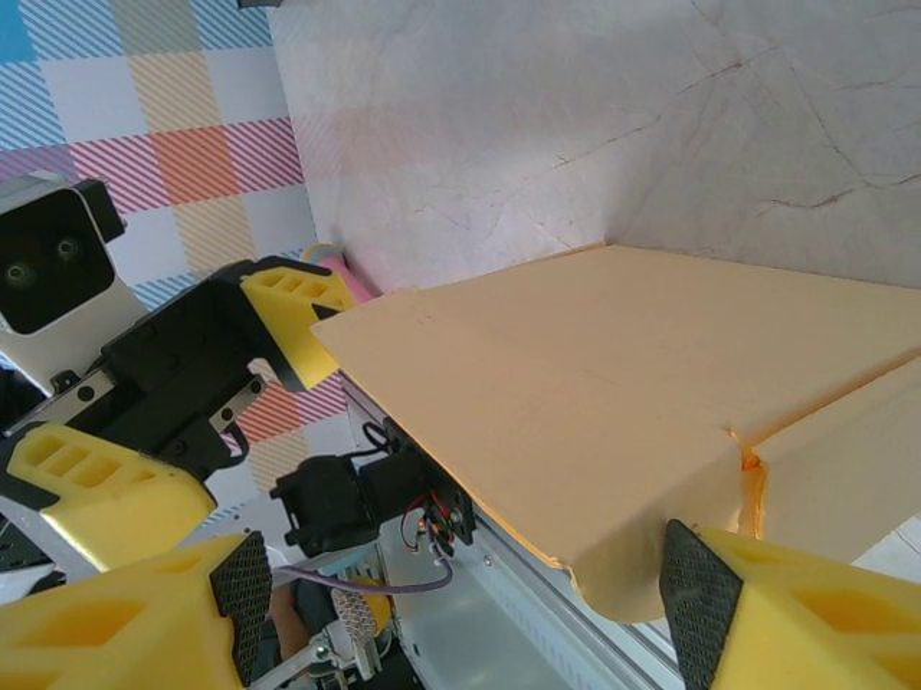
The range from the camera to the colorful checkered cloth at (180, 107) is 697 millimeters.
